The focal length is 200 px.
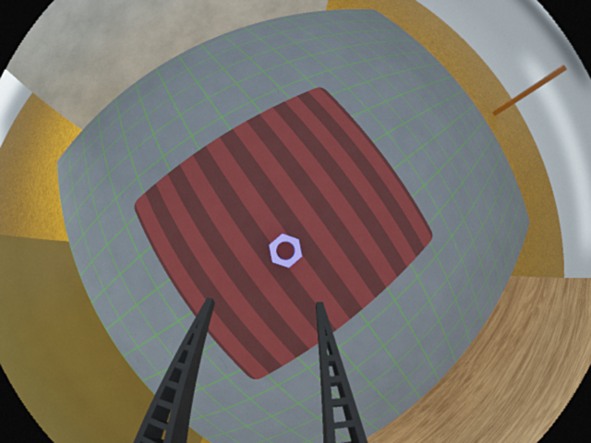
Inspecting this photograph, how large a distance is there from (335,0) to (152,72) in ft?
8.343

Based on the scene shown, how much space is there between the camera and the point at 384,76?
0.769 feet

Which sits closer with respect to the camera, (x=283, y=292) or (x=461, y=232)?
(x=283, y=292)

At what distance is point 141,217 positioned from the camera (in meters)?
0.173

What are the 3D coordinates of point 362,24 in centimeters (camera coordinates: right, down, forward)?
(13.4, -39.4, 25.5)

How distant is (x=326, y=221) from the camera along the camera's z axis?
0.636ft

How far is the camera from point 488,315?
20.9 cm

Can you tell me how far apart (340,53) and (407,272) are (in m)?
0.321

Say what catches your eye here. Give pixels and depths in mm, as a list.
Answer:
- nut [293, 258]: 173 mm

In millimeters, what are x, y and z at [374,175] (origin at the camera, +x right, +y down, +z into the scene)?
(86, -50, 206)

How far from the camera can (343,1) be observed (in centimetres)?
126.8

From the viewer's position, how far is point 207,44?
0.211 m

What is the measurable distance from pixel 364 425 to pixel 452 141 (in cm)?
44.1

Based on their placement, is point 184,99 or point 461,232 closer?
point 184,99

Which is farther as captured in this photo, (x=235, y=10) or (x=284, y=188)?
(x=235, y=10)

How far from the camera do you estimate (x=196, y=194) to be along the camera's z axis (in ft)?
0.601

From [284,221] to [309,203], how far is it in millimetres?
30

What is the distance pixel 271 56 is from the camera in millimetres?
217
